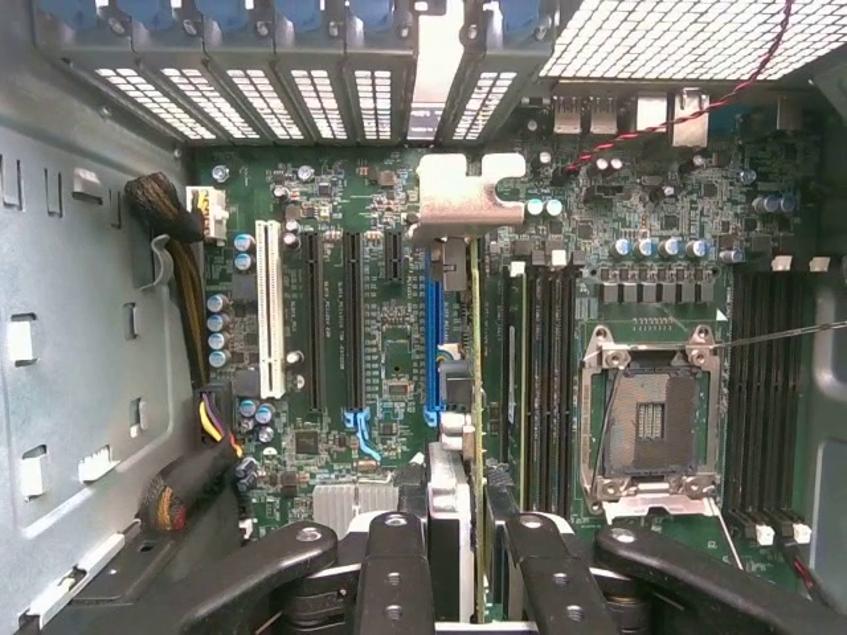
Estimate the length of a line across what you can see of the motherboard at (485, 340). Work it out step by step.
Physical size: about 31.2 cm
Opposite edges: (210, 329), (804, 353)
Size in the image = sqrt((804 - 210)^2 + (353 - 329)^2) = 594 px
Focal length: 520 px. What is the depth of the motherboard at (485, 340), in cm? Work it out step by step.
Distance from the camera = focal length * physical size / size in the image = 520 * 31.2 / 594 = 27.3 cm
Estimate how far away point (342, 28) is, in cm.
14.9
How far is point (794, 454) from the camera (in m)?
0.283
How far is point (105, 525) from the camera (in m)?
0.181
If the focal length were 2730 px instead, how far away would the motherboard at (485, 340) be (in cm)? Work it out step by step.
Distance from the camera = focal length * physical size / size in the image = 2730 * 31.2 / 594 = 143.4 cm
